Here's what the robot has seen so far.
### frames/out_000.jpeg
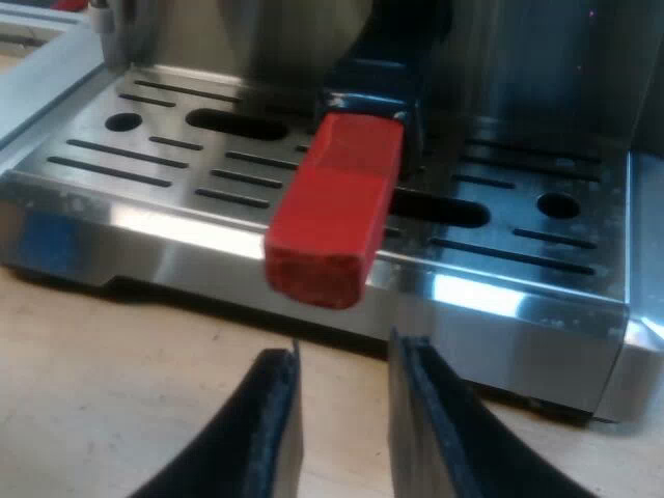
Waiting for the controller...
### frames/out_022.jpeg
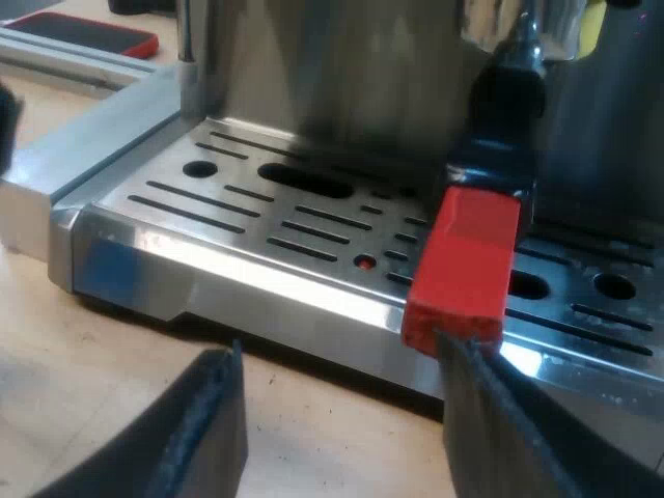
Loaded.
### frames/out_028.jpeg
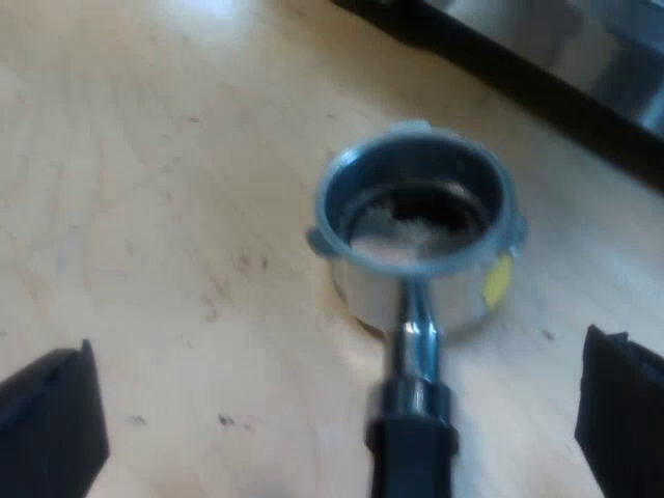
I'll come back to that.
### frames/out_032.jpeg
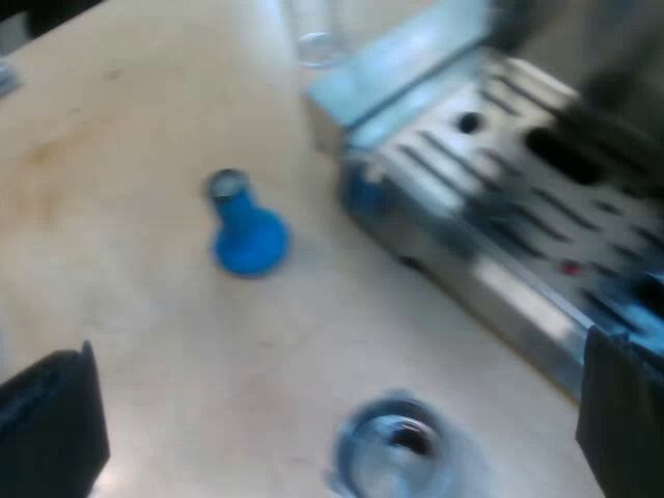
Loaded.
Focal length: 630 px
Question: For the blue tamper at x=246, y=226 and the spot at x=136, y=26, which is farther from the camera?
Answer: spot at x=136, y=26

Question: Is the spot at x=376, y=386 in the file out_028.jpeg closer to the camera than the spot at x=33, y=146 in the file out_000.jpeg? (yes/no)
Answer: yes

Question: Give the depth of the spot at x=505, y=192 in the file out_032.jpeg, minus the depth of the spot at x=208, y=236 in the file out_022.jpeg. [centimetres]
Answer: 5.1

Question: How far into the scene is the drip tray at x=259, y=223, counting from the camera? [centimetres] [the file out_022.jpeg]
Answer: 31.5

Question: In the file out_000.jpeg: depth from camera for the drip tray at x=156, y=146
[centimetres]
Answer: 31.7

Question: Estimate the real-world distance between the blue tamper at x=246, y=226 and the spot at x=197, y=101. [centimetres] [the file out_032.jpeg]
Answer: 17.6

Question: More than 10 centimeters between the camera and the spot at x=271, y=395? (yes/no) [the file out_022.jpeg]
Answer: yes

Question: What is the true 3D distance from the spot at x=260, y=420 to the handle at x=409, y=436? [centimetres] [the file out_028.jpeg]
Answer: 5.0

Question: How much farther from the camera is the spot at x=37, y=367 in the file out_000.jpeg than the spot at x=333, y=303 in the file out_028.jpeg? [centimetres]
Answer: 7.6

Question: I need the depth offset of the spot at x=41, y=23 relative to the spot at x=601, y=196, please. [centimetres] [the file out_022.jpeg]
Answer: 28.5

